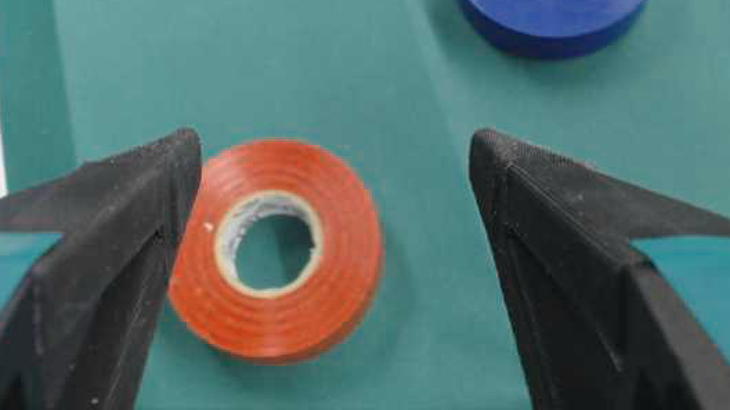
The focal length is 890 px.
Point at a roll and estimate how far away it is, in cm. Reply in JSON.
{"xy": [293, 309], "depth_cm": 28.6}
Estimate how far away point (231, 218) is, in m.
0.304
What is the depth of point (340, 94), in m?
0.338
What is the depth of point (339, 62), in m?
0.343
